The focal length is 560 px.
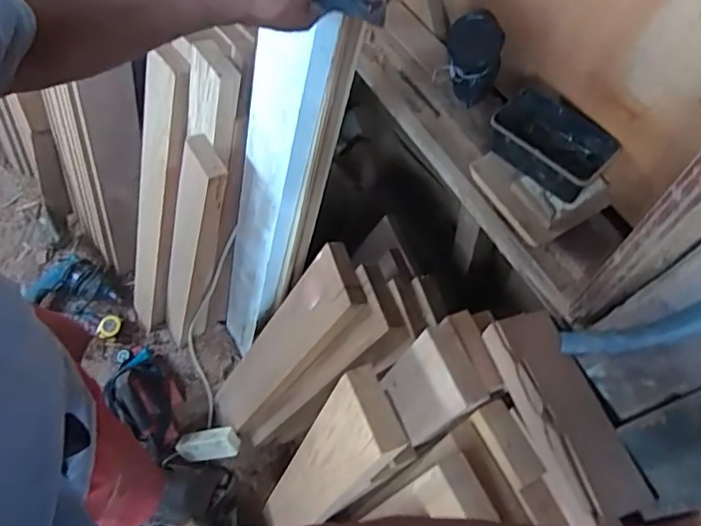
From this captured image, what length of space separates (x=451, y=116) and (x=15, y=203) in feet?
4.533

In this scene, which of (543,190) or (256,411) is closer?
(543,190)

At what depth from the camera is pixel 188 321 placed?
1.372 m

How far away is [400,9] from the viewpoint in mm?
868

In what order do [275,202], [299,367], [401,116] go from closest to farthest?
[401,116]
[275,202]
[299,367]

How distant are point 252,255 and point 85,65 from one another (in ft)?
2.062

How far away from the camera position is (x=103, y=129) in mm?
1124

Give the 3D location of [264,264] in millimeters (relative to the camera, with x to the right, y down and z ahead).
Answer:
(-166, 3, 1081)

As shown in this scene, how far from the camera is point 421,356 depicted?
697 millimetres

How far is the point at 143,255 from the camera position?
4.453 ft

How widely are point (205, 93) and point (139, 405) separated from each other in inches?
29.75

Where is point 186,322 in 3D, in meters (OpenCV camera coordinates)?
(-0.403, 0.146, 1.379)

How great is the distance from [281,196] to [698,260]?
23.74 inches

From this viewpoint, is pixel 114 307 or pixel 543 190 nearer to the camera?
pixel 543 190

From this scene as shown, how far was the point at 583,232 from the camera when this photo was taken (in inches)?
28.69

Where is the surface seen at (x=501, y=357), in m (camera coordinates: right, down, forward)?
(0.182, 0.114, 0.675)

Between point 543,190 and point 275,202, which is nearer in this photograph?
point 543,190

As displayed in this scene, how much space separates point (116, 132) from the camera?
1.123 m

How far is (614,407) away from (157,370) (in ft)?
3.359

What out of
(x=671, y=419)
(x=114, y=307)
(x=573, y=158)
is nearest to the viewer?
(x=671, y=419)

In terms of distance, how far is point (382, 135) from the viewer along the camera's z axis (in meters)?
1.208

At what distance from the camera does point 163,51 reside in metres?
0.902

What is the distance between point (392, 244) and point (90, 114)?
0.661 metres
